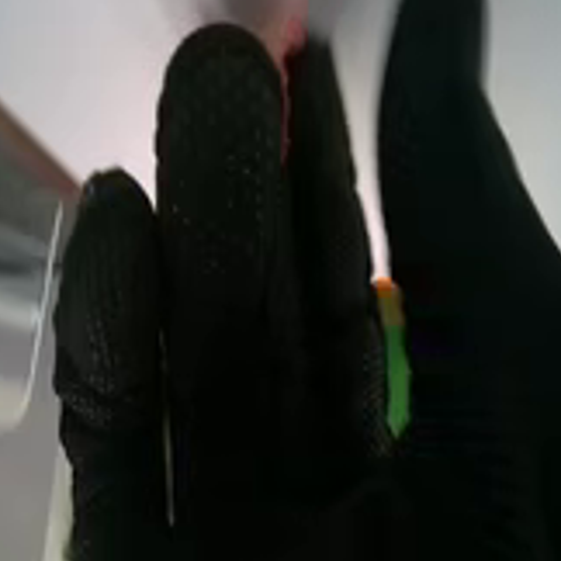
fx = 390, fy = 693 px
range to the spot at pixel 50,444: 250.6 cm
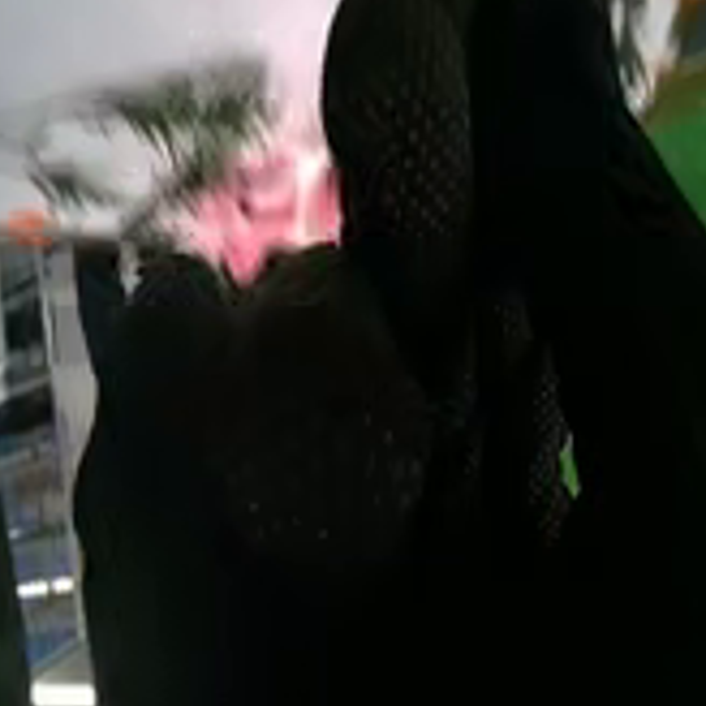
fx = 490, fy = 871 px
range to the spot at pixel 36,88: 16.1 cm
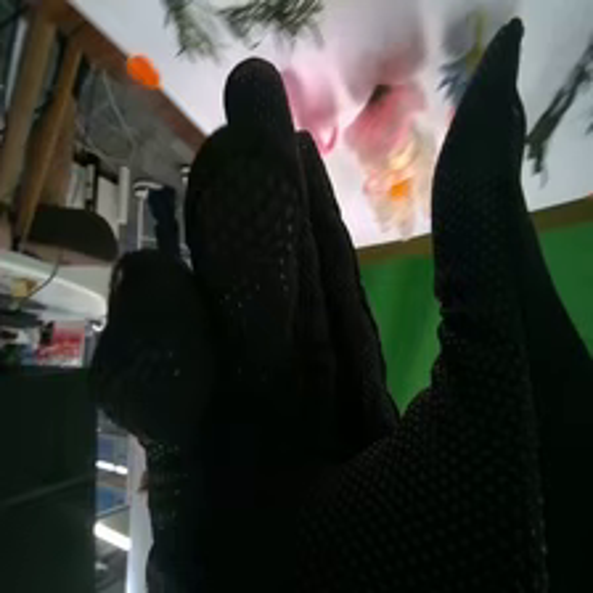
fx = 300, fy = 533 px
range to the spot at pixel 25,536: 61.7 cm
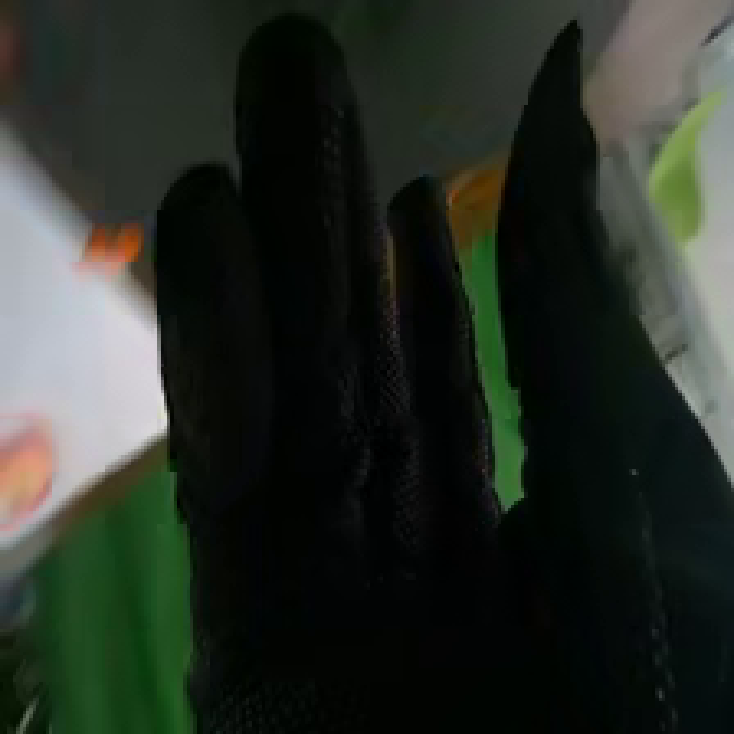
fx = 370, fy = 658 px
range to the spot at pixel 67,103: 15.0 cm
